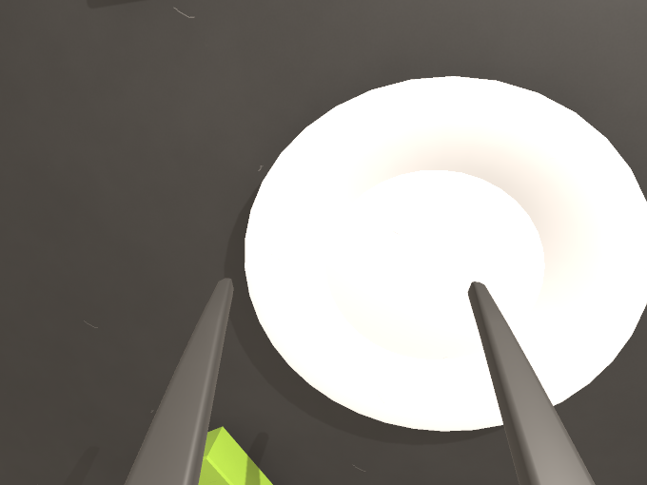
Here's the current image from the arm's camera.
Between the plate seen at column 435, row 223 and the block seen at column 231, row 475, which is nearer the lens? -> The plate
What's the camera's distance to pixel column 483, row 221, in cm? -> 21.1 cm
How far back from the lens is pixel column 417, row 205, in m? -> 0.214 m
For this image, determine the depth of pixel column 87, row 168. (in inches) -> 9.7 in
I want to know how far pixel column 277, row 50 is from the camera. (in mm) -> 202 mm
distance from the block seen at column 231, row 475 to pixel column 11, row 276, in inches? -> 7.8 in
